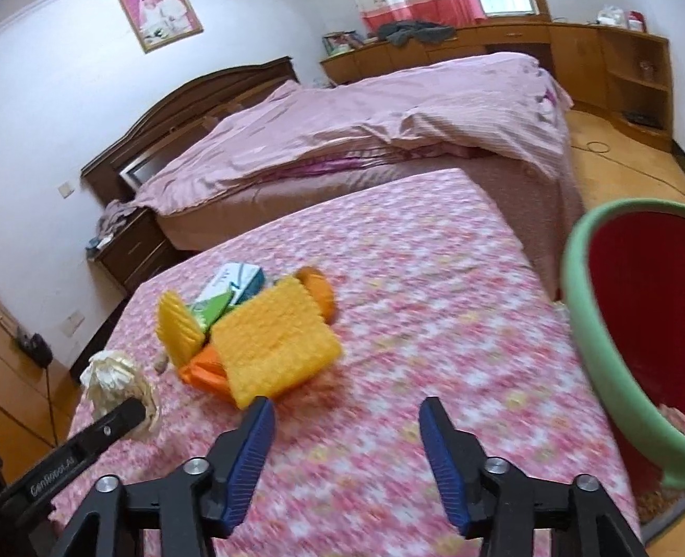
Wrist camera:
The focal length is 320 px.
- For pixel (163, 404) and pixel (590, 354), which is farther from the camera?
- Of the two, pixel (163, 404) and pixel (590, 354), the farther is pixel (163, 404).
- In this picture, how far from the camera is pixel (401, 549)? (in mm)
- The z-distance from the camera to pixel (401, 549) is 114 millimetres.
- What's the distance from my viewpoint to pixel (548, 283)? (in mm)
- From the viewpoint of this photo, pixel (548, 283) is 634 millimetres away.
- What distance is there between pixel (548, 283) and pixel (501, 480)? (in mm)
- Measured in 3D, the distance from pixel (548, 283) to pixel (501, 480) is 718 millimetres.
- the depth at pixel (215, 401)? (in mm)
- In this image, the depth of pixel (215, 401) is roughly 235 millimetres.
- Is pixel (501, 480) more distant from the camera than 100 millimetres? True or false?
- False
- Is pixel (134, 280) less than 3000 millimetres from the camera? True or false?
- True
